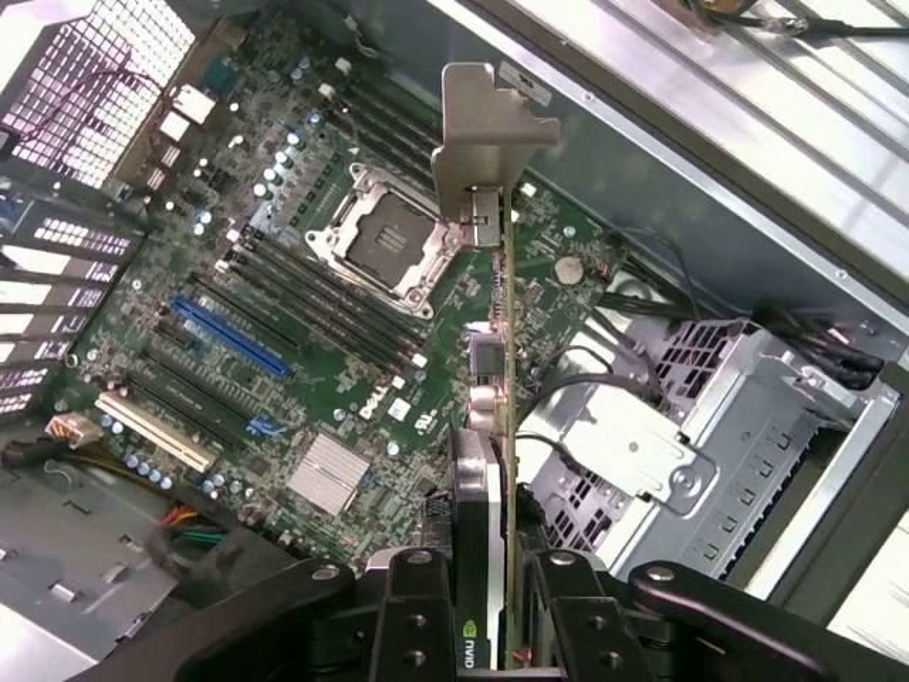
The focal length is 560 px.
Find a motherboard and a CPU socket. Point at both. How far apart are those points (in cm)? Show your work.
Motherboard: at (273, 363), depth ≈ 37.8 cm
CPU socket: at (387, 242), depth ≈ 38.5 cm
Offset in the image plane ≈ 11.2 cm
Depth offset = 38.5 - 37.8 = 0.7 cm
Straight-line distance = √(offset in the image plane² + depth offset²) = √(11.2² + 0.7²) = 11.2 cm
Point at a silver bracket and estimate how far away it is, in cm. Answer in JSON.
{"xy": [490, 131], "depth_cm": 12.2}
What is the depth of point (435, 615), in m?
0.084
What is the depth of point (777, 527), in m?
0.312
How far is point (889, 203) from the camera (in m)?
0.418
